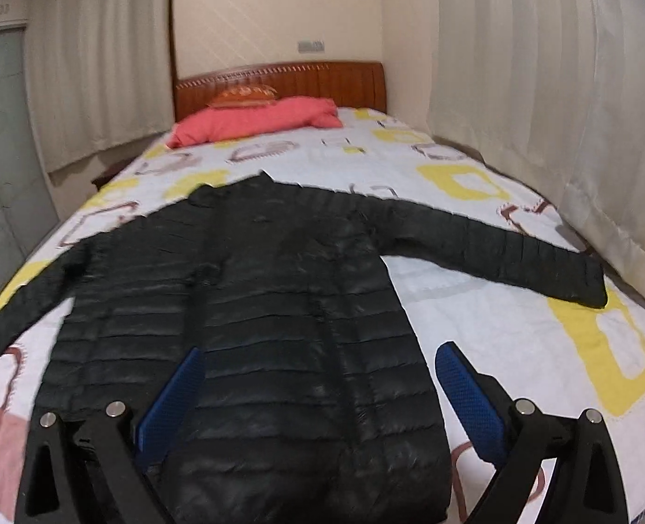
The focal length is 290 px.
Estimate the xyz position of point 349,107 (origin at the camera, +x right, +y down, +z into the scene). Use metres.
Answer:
(0.182, -1.049, 1.735)

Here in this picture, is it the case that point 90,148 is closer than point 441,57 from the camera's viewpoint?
No

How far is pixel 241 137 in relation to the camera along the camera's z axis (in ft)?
4.256

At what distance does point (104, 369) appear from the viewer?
0.859ft

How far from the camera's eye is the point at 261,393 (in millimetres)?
252

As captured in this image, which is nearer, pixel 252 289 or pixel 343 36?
pixel 252 289

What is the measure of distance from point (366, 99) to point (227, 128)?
99.2cm

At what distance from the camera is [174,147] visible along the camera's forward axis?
130.2 centimetres

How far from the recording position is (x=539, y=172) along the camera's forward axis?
57.2 cm

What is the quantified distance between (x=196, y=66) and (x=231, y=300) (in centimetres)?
195.3

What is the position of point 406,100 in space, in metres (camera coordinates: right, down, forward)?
(0.484, -0.940, 1.420)

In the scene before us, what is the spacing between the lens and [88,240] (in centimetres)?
45.9

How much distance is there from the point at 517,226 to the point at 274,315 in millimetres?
543

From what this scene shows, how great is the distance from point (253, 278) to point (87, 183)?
8.046ft

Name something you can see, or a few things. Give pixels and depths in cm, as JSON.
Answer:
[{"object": "orange pillow", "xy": [243, 93], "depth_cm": 134.1}, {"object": "black quilted puffer jacket", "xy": [248, 328], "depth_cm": 32.6}, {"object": "wooden headboard", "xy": [280, 79], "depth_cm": 160.7}]

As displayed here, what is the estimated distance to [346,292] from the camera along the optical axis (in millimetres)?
384

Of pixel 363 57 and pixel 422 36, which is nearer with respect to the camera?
pixel 422 36

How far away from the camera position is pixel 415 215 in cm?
49.6
